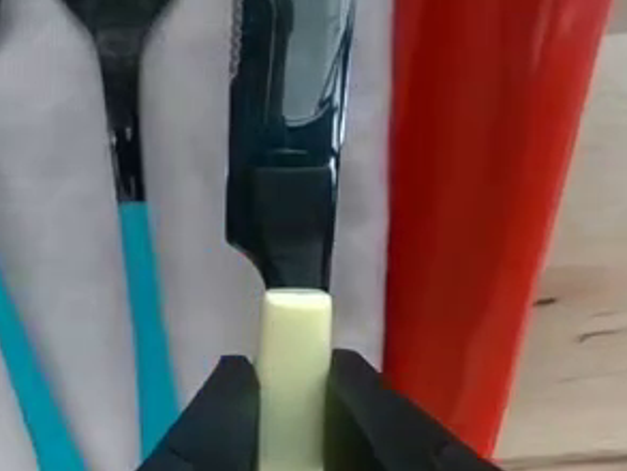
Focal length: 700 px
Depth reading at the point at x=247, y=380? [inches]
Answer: 3.6 inches
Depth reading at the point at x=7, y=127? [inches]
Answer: 4.7 inches
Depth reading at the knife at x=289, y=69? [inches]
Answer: 3.8 inches
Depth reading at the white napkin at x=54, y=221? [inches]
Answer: 4.9 inches
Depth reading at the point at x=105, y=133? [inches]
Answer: 4.7 inches
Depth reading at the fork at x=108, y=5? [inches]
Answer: 4.4 inches
